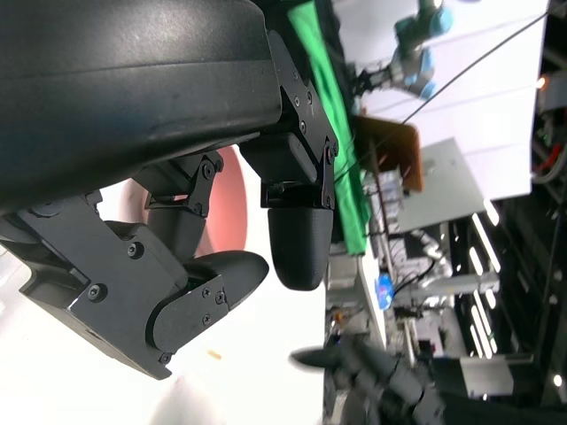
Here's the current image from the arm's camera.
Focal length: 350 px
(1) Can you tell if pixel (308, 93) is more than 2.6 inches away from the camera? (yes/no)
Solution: Yes.
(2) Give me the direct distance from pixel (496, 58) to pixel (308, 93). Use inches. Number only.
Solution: 85.2
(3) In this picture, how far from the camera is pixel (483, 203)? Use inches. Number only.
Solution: 56.3
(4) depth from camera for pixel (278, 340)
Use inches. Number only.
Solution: 21.7
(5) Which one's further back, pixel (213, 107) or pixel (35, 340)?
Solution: pixel (35, 340)
